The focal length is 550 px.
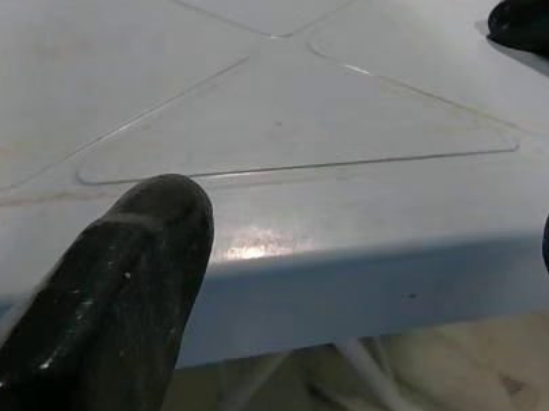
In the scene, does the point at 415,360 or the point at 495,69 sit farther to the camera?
the point at 415,360

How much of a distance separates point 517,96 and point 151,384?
15.3 centimetres

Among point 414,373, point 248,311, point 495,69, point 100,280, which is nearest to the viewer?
point 100,280

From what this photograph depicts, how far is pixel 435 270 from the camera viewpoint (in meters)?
0.135

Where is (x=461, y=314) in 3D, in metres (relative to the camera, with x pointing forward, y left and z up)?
(0.145, -0.050, -0.029)

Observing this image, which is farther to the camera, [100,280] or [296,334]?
[296,334]

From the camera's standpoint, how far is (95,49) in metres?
0.176

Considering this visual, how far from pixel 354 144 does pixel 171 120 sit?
0.169ft

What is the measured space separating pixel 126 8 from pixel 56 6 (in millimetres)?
23

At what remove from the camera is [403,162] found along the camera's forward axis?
150mm

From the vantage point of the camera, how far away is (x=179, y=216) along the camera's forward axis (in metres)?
0.087

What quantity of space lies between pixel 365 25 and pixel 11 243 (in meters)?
0.143

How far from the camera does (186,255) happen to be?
0.288 ft

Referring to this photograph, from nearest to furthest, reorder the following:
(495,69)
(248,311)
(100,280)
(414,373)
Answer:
(100,280)
(248,311)
(495,69)
(414,373)

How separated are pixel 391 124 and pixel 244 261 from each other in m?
0.067

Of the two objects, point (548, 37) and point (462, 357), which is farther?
point (462, 357)

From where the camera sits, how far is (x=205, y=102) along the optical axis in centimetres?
16.2

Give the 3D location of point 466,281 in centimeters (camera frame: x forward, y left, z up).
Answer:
(13.8, -4.9, -2.0)

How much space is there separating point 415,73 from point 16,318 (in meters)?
0.152

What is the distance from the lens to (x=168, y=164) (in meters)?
0.143

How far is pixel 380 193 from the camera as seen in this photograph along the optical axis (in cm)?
14.1

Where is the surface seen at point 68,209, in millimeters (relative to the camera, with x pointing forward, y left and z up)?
(131, 46, -1)

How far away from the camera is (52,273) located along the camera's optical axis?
2.78 inches
